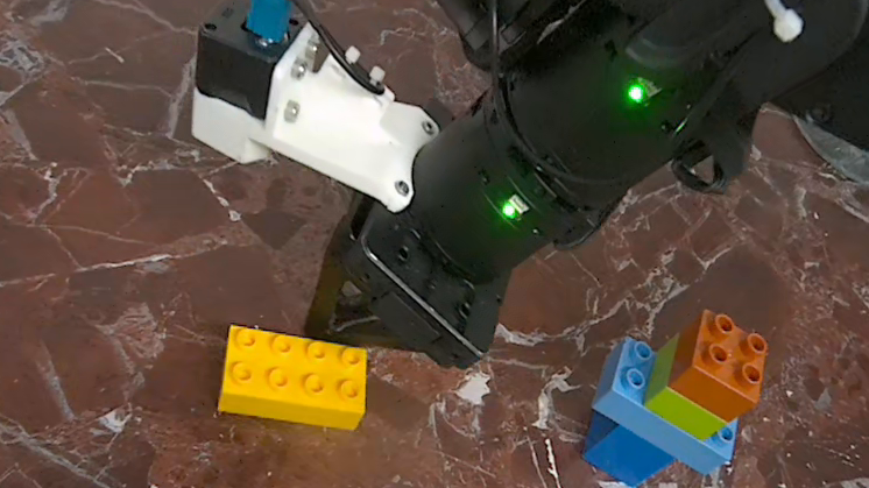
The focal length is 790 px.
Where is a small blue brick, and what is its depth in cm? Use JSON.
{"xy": [620, 403], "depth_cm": 36.2}
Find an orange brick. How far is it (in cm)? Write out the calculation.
Pixel: (713, 360)
Opposite edges: (693, 402), (737, 326)
Span in the image = sqrt((737 - 693)**2 + (402 - 326)**2) = 88 px
Physical span ~ 3.7 cm
Depth = focal length * physical span / span in the image = 790 * 3.7 / 88 = 33.2 cm
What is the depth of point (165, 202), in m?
0.394
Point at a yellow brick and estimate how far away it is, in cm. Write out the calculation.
Pixel: (287, 379)
Opposite edges: (224, 368), (365, 389)
Span in the image = sqrt((365 - 224)**2 + (389 - 368)**2) = 143 px
Physical span ~ 6.3 cm
Depth = focal length * physical span / span in the image = 790 * 6.3 / 143 = 34.8 cm
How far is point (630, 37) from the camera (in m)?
0.227
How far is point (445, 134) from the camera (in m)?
0.291
